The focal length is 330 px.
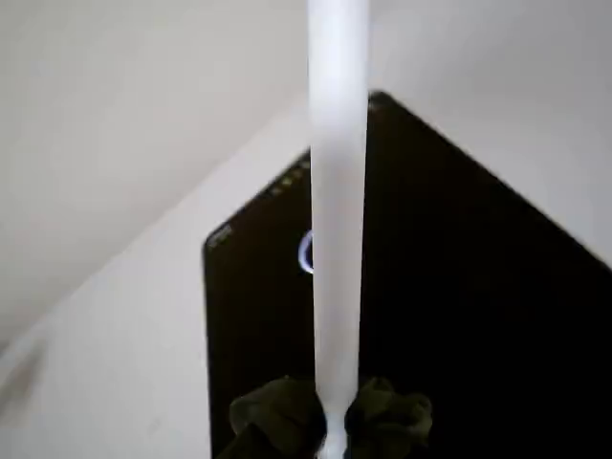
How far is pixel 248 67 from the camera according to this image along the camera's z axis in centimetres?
32.7

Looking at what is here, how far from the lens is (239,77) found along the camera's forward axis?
332 millimetres

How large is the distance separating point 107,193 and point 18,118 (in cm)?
10.4

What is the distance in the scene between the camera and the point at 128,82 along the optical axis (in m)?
0.313

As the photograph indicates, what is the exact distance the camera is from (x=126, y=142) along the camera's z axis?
34.9 cm

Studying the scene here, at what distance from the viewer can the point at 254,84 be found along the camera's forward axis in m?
0.338

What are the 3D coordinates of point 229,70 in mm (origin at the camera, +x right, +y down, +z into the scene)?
(-49, -177, 326)

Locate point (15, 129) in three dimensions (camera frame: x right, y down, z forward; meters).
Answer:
(-0.257, -0.118, 0.323)

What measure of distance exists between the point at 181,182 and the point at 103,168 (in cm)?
8.1

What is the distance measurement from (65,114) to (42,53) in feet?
0.174

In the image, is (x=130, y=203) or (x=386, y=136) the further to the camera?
(x=130, y=203)

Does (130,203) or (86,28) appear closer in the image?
(86,28)

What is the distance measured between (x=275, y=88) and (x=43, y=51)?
209mm

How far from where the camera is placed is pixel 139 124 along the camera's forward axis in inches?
13.36

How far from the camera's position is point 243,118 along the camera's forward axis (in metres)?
0.357

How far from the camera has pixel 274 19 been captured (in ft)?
1.007

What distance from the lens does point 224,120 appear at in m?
0.355

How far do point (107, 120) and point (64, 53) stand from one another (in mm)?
62

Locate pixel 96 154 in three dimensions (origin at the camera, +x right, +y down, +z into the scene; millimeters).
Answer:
(-193, -102, 351)

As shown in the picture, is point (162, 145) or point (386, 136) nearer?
point (386, 136)

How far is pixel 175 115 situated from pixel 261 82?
94 mm
